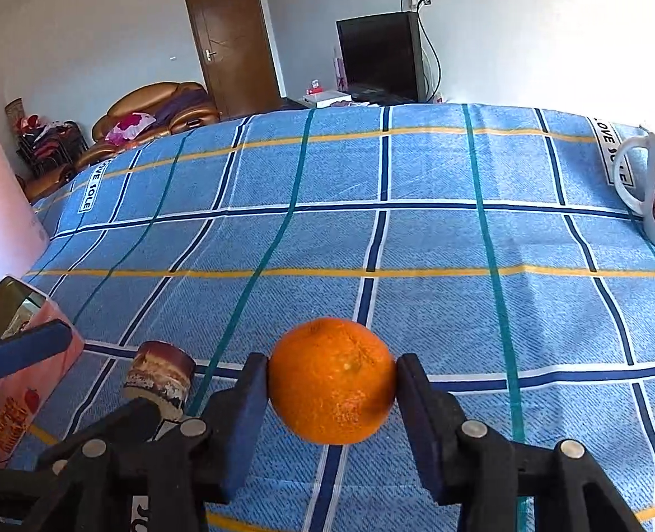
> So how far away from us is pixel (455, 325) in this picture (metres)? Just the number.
0.171
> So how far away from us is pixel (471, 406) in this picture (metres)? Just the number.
0.133
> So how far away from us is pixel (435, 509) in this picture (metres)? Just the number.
0.102
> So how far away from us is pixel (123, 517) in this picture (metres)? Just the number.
0.052
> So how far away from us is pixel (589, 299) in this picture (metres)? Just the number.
0.162
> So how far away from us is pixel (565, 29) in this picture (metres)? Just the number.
0.668
